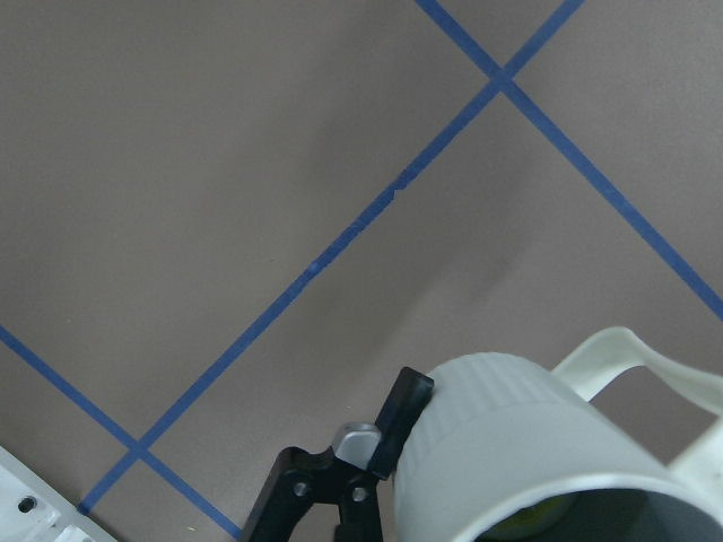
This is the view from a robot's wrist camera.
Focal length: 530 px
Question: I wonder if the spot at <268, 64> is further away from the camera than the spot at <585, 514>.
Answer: yes

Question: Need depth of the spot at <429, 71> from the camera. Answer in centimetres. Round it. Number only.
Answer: 36

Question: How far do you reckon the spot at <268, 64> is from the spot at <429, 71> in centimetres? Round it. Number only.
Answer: 11

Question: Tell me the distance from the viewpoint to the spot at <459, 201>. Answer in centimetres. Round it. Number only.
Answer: 37

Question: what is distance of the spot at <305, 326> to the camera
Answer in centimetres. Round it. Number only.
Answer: 40

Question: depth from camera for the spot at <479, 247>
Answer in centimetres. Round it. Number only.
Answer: 38

